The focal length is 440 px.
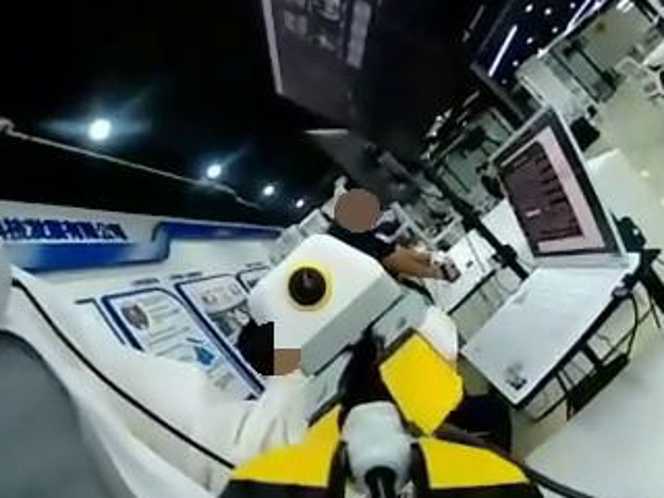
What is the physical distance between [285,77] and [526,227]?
1.929ft

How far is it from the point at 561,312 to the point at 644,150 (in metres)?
4.746

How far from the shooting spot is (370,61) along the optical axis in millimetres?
666

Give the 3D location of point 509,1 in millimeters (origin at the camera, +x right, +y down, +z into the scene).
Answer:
(188, -276, 399)

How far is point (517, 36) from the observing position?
16.951 feet

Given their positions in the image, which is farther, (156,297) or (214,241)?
(214,241)

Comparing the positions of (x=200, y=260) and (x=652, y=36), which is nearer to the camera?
(x=200, y=260)

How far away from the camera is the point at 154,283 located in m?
2.694

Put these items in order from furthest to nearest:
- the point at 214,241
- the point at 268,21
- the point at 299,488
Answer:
the point at 214,241, the point at 268,21, the point at 299,488

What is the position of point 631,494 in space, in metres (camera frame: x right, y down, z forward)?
(0.322, 0.277, 0.343)

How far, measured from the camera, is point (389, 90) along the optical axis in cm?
72.3

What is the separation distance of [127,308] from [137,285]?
0.906ft

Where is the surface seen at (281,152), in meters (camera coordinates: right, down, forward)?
(-0.575, -1.065, 4.772)

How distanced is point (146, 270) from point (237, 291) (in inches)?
36.27

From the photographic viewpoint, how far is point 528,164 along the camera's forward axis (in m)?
0.672

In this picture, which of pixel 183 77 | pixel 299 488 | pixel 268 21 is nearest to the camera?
pixel 299 488

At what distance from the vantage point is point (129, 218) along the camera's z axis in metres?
3.219

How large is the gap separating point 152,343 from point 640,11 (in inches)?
248.71

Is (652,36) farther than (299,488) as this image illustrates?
Yes

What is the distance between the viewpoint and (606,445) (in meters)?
0.452

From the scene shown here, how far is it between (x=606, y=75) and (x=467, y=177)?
8.176 ft

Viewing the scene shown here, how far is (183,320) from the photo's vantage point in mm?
2601

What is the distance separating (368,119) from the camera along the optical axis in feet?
2.865
